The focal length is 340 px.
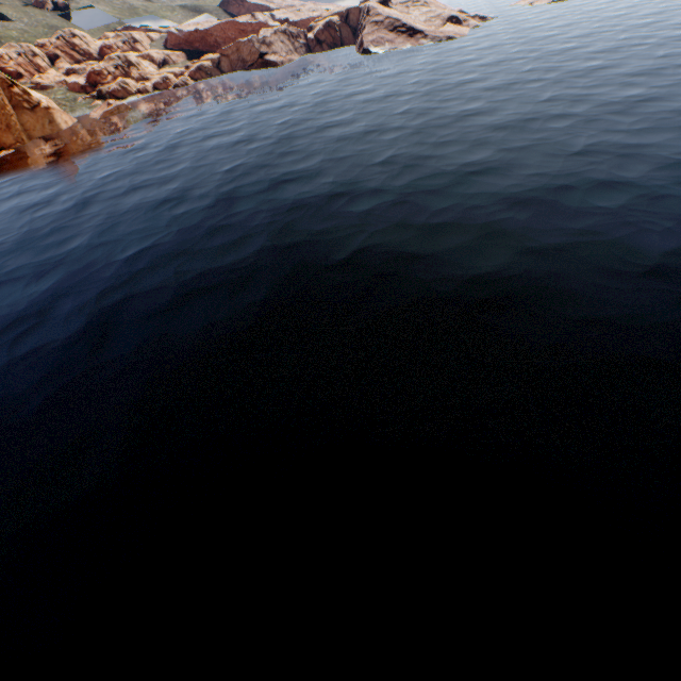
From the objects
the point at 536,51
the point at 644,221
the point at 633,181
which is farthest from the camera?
the point at 536,51

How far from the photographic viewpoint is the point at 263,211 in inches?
1336

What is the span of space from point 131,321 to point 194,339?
5969 mm

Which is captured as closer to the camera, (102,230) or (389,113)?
(102,230)

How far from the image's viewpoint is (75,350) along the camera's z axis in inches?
889

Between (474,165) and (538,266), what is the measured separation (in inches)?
716

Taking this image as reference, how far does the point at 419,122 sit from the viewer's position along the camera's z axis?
155 ft

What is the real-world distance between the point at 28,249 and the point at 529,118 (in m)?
59.2

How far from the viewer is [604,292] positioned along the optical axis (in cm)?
2005

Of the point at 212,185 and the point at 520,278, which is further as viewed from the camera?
the point at 212,185

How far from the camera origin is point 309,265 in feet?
85.6

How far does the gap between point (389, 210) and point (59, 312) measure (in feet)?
92.0

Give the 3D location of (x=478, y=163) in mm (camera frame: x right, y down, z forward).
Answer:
(14265, -18341, 35250)

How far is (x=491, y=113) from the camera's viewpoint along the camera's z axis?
152 feet

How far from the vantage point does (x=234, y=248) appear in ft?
96.6

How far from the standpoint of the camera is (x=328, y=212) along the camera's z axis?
105 feet

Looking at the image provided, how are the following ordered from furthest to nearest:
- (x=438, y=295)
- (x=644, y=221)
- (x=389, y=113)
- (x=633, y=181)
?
(x=389, y=113), (x=633, y=181), (x=644, y=221), (x=438, y=295)

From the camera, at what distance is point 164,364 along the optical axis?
20.6 metres

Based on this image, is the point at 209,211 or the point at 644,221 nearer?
the point at 644,221

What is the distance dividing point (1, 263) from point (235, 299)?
27594 millimetres

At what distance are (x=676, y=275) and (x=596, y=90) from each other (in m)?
43.8

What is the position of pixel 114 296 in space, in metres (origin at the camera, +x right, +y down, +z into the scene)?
(-17.63, -3.44, 26.55)

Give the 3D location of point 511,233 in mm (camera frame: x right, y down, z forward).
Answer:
(12829, -8033, 25578)
